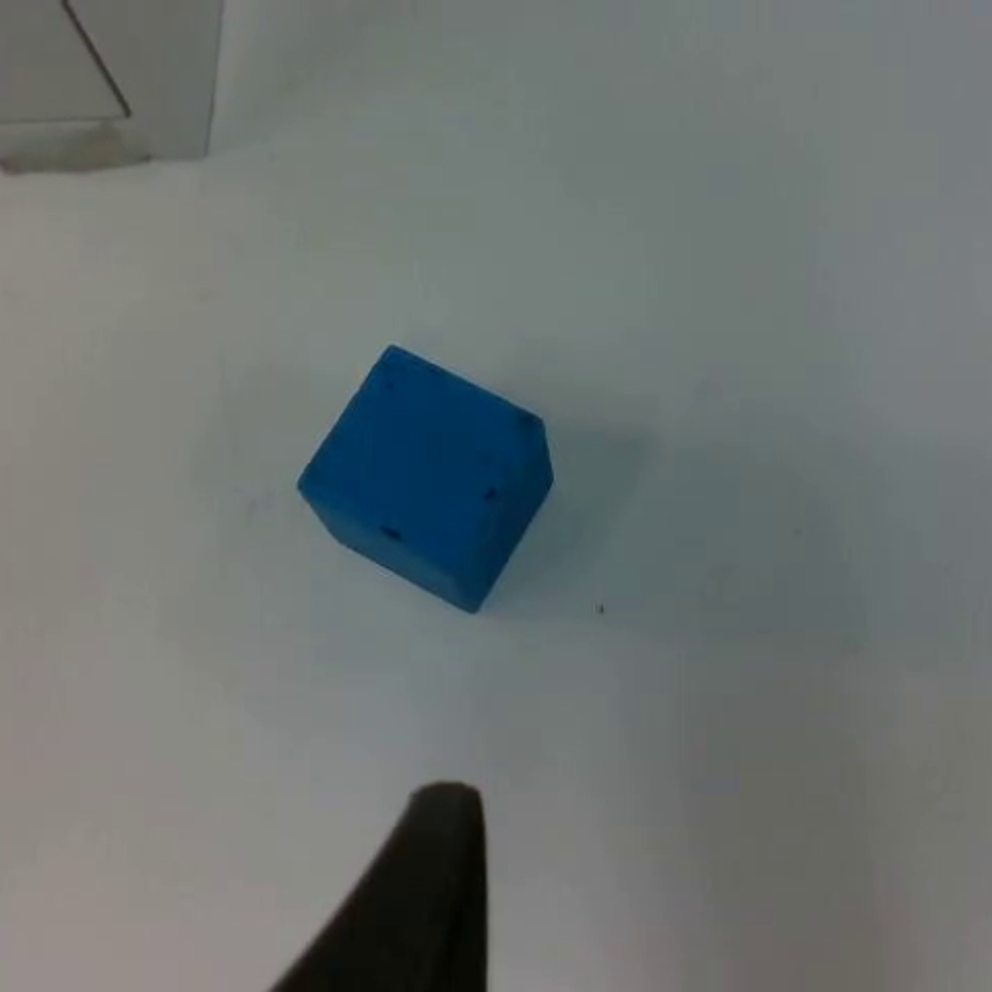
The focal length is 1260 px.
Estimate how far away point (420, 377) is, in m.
0.343
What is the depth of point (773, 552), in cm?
37.1
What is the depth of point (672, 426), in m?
0.387
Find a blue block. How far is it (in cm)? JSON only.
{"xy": [428, 507], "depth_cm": 33.0}
